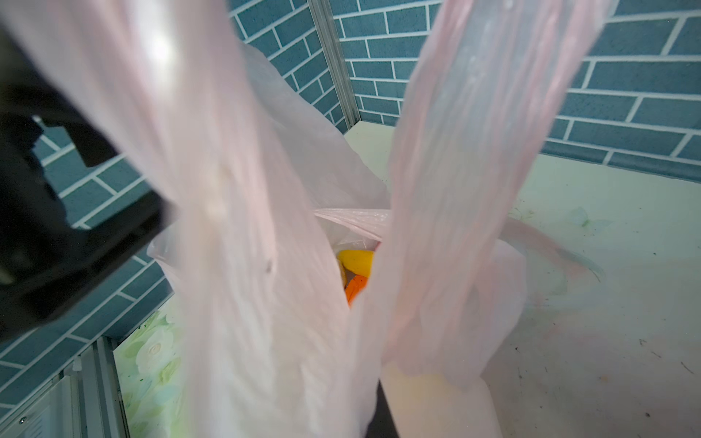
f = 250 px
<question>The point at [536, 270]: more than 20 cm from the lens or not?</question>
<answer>Yep</answer>
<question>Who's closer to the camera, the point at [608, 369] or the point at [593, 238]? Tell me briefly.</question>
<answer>The closer one is the point at [608, 369].</answer>
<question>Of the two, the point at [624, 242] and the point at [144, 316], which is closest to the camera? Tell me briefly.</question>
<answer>The point at [624, 242] is closer.</answer>
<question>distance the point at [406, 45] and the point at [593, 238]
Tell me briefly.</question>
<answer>Somewhere around 45 cm.</answer>
